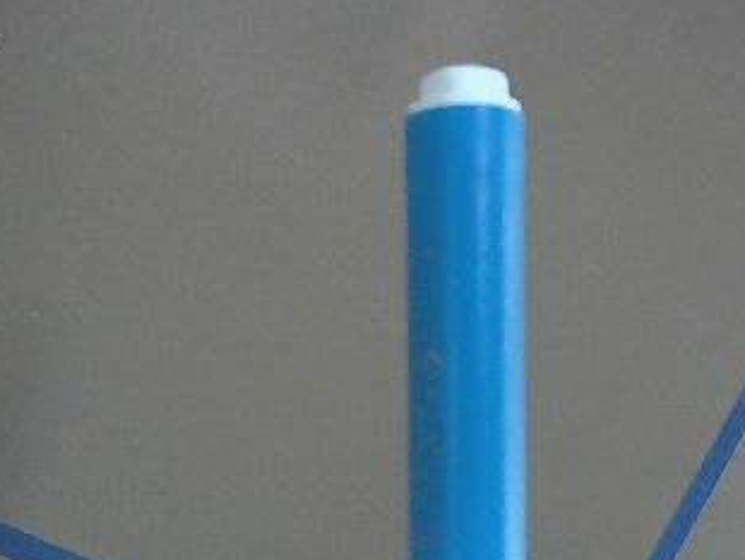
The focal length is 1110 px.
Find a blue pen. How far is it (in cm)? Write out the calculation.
Position in the image: (462, 121)
Opposite edges: (409, 472), (522, 472)
Apparent size = 522 - 409 = 113 px
Real size ~ 1.4 cm
Depth = focal length * real size / apparent size = 1110 * 1.4 / 113 = 13.8 cm
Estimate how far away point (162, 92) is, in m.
0.353
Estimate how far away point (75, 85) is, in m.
0.346
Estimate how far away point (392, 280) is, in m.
0.384
